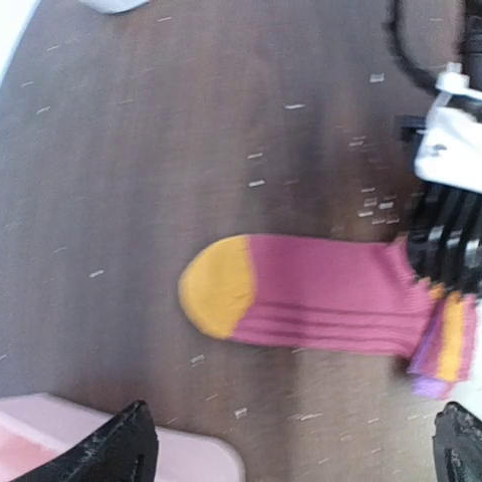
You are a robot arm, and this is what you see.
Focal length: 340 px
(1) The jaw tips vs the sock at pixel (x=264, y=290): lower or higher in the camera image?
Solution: lower
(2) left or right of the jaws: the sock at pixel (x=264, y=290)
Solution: left
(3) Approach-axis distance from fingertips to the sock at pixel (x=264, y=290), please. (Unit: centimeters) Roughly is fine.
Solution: 12
